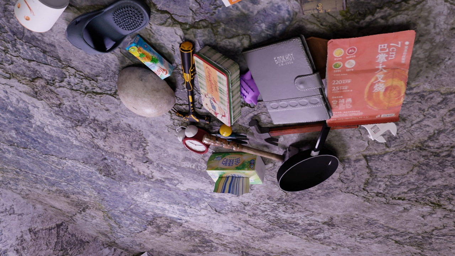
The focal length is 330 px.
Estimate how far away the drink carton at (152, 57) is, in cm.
82.9
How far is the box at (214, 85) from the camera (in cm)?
82.8
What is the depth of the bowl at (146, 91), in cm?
92.5
